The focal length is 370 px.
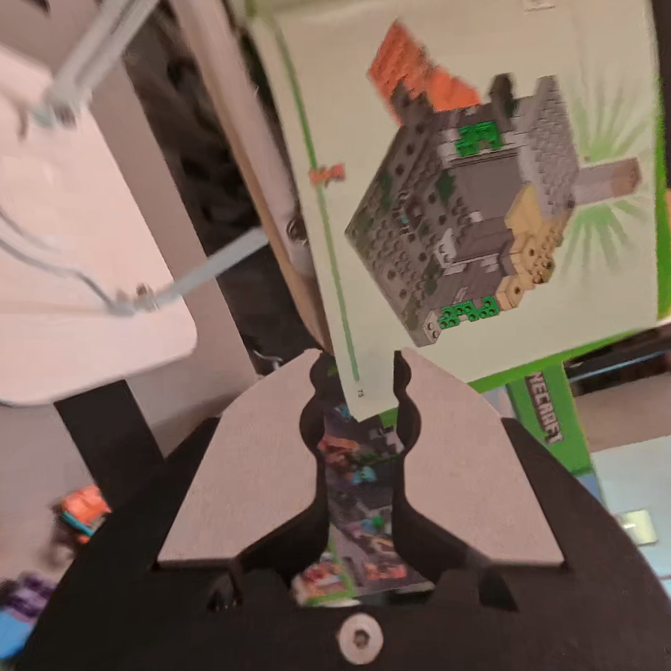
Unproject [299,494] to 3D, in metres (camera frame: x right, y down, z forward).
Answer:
(-0.007, 0.032, 0.071)

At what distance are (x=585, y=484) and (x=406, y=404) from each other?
22.6 centimetres

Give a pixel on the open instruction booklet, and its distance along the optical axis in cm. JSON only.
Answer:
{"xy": [469, 203], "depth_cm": 16.3}

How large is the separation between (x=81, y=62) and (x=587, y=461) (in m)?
0.412

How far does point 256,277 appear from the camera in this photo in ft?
6.399

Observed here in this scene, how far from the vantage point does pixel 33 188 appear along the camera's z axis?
0.252 m

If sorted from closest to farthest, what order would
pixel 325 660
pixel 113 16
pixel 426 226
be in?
1. pixel 325 660
2. pixel 426 226
3. pixel 113 16

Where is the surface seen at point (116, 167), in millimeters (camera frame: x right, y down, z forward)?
(-174, -131, 333)

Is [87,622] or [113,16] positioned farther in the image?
[113,16]

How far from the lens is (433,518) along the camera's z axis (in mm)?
64

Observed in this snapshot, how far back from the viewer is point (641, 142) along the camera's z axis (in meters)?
0.178

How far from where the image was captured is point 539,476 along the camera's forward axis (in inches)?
2.84

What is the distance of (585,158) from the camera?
0.567 feet

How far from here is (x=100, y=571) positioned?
60 millimetres

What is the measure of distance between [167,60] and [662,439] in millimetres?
5149

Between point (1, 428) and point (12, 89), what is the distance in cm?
22.5

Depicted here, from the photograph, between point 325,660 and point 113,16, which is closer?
point 325,660

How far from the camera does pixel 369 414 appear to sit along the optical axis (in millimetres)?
172
